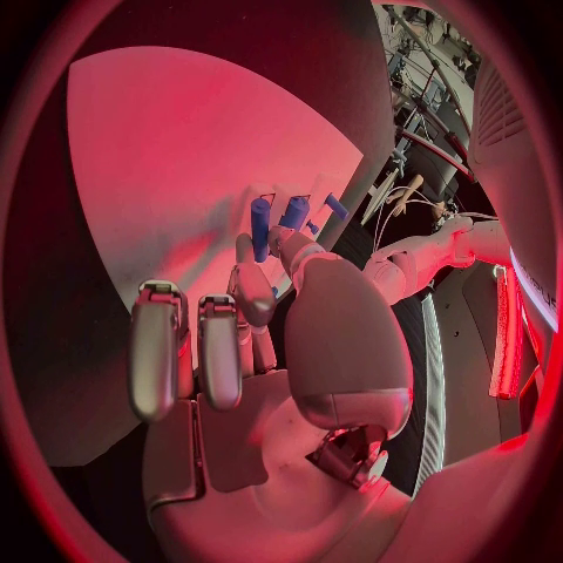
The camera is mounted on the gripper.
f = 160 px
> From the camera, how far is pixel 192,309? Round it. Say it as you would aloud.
Seventeen centimetres
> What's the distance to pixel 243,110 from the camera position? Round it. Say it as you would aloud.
Seven centimetres
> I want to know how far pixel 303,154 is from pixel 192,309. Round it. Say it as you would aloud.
Eighteen centimetres
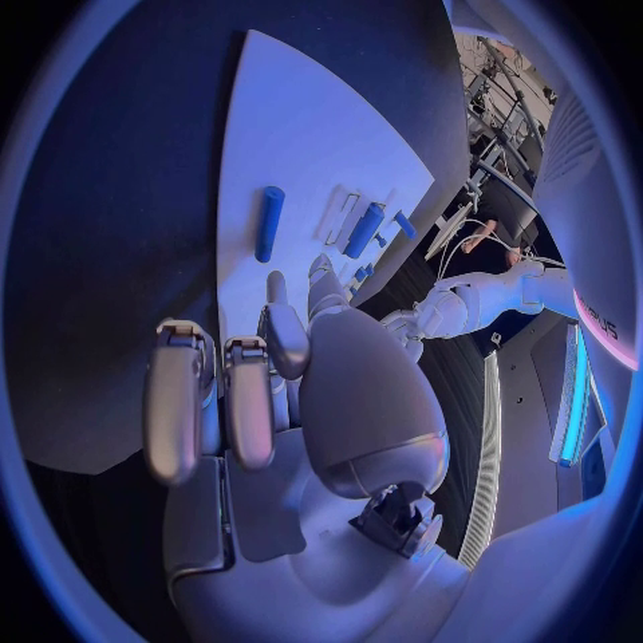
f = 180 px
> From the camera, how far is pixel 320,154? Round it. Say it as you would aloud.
Twelve centimetres
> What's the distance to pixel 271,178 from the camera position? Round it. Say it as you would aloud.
Eleven centimetres
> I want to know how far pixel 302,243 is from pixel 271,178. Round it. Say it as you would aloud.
Eight centimetres
